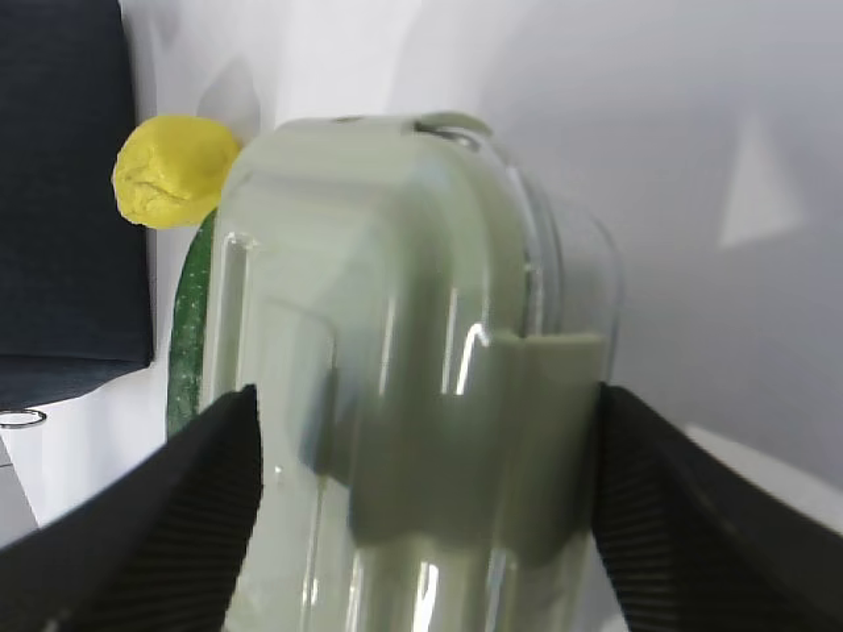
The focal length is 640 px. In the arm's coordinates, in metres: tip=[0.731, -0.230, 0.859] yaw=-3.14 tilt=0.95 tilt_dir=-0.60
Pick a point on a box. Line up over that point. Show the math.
Box: pixel (410, 382)
Where the gripper would land: (418, 427)
Gap right in the picture ≈ 0.011 m
Gap up in the picture ≈ 0.010 m
Picture right, in the arm's axes = (cos(yaw), sin(yaw)) = (cos(-3.14), sin(-3.14)) = (-1.000, -0.002)
Picture up, in the arm's axes = (-sin(yaw), cos(yaw)) = (0.002, -1.000)
Move = gap right · picture right + gap up · picture up = 0.011 · (-1.000, -0.002) + 0.010 · (0.002, -1.000) = (-0.011, -0.010) m
New position = tip + move = (0.731, -0.230) + (-0.011, -0.010) = (0.720, -0.240) m
Distance to move = √((-0.011)² + (-0.010)²) = 0.015 m
Lined up before the move (within 0.02 m)? 0.015 < 0.02, so yes
